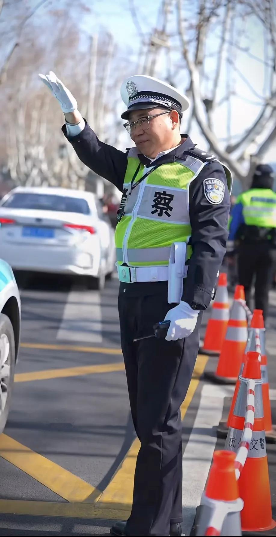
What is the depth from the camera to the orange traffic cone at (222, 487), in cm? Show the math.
Edges: (221, 450), (218, 535)
Physical span parallel to the image plane ≈ 27.2 cm
Span in pixels = √((221 − 218)² + (535 − 450)²) = 85 px
Focal length ≈ 1550 px
Depth = focal length × physical span / span in pixels = 1550 × 27.2 / 85 = 496.0 cm
